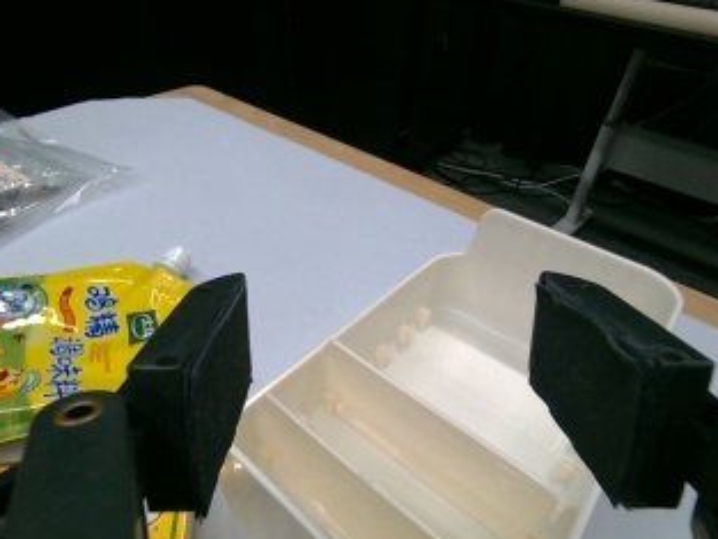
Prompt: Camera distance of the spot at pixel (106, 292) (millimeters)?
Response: 350 millimeters

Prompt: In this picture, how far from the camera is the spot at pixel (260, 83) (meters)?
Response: 1.375 meters

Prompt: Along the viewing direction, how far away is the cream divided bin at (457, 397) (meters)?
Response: 0.319 meters

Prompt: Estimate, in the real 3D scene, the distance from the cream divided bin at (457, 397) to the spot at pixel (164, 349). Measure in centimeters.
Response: 27.4 centimeters

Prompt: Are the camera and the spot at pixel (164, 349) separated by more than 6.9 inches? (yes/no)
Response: No

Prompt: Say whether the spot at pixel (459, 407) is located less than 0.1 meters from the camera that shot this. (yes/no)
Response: No

